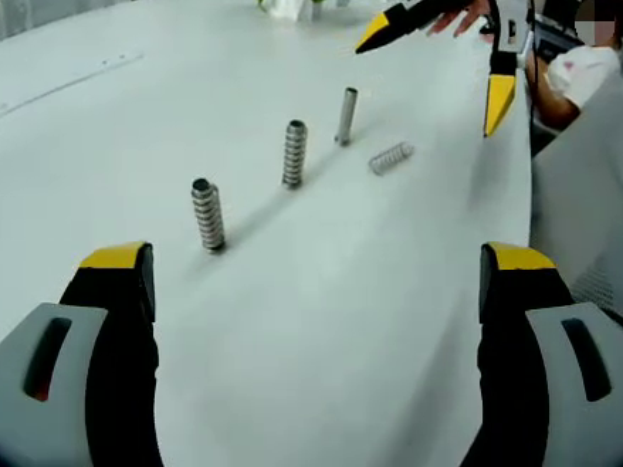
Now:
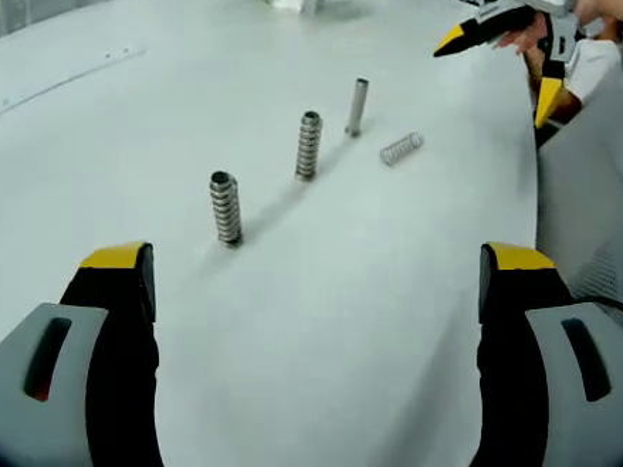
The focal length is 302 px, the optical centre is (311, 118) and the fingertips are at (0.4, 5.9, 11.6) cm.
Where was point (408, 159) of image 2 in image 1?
[398, 168]
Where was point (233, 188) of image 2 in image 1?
[214, 195]
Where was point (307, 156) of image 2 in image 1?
[293, 165]
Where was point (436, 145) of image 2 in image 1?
[426, 154]
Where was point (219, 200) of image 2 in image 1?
[200, 207]
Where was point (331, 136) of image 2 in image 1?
[319, 145]
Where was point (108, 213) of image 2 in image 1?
[99, 216]
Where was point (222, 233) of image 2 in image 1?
[205, 240]
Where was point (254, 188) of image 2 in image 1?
[240, 194]
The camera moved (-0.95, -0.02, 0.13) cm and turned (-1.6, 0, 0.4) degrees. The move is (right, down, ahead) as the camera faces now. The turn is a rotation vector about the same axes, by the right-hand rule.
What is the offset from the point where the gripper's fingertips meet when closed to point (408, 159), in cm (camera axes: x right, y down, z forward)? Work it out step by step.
Match in image 1: (398, 168)
Lens distortion: too large to triangulate
Depth by eye ≈ 26.9 cm
Right of the camera ≈ 9.1 cm
Down from the camera ≈ 3.8 cm
From the fingertips = (right, down, depth) - fingertips = (9.1, 3.8, 26.9) - (0.4, 5.9, 11.6) = (8.7, -2.1, 15.3) cm
Between the fingers? no
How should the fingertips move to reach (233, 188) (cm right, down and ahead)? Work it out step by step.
Match in image 1: (214, 195)
Lens distortion: too large to triangulate
Depth by eye ≈ 15.5 cm
Right of the camera ≈ -4.2 cm
Down from the camera ≈ 3.7 cm
From the fingertips = (right, down, depth) - fingertips = (-4.2, 3.7, 15.5) - (0.4, 5.9, 11.6) = (-4.6, -2.2, 3.9) cm
Between the fingers? no
